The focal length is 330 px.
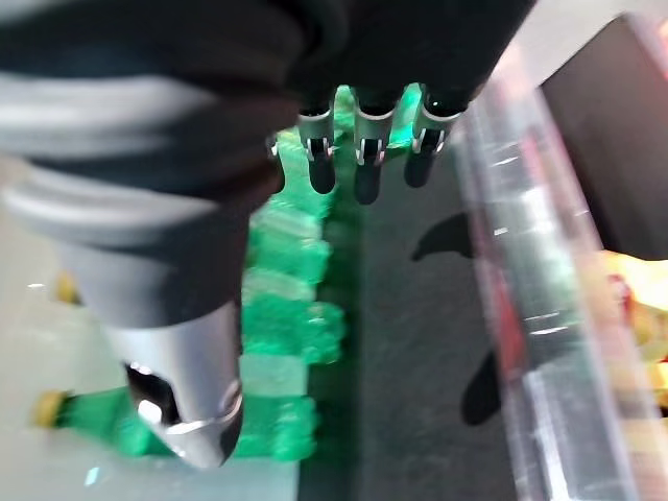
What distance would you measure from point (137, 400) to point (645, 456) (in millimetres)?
178

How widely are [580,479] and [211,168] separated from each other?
0.19 metres

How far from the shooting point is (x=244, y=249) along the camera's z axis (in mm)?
62

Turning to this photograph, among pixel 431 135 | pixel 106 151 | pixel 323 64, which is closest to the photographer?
pixel 106 151

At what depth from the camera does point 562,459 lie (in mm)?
151

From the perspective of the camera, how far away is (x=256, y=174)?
5.4cm

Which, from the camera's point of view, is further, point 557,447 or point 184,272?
point 557,447

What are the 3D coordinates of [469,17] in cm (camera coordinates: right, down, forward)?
(2.9, -4.8, 6.3)

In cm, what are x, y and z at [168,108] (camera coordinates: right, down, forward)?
(-1.8, -1.9, 4.0)

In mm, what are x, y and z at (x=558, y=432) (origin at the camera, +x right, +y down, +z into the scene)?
(113, 78, 155)

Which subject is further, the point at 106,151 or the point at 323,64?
the point at 323,64

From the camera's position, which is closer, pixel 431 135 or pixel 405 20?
pixel 405 20

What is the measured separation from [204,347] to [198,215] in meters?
0.03

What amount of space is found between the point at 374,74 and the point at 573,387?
166 mm

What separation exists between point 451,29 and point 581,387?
0.535 feet

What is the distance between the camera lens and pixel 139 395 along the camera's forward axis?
71mm

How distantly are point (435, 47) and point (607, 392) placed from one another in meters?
0.16

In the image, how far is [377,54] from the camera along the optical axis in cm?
6.8

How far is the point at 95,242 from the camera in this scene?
0.05 meters

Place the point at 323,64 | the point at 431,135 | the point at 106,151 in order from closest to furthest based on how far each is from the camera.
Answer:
the point at 106,151
the point at 323,64
the point at 431,135

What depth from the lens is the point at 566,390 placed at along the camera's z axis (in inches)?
6.14

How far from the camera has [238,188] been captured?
0.169 ft

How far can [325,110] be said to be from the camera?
0.14m
